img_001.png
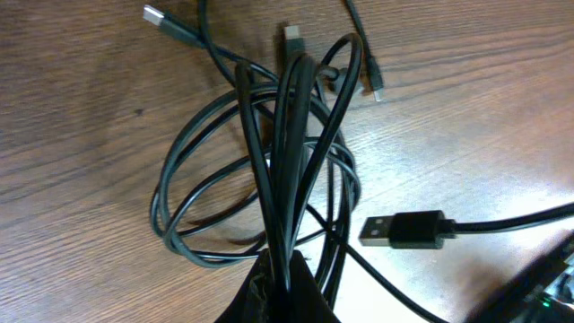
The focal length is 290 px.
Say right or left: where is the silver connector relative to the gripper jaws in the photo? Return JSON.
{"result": "right"}
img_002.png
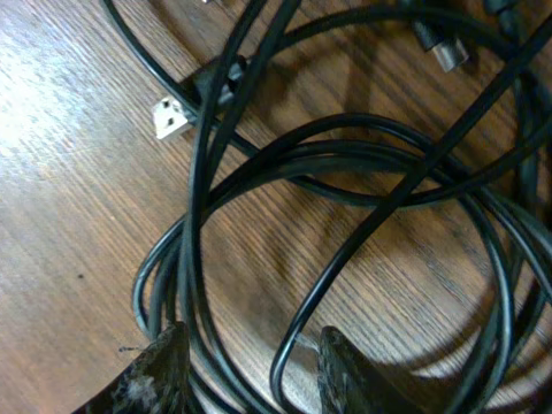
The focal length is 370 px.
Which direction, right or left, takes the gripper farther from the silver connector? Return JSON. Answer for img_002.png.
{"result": "right"}
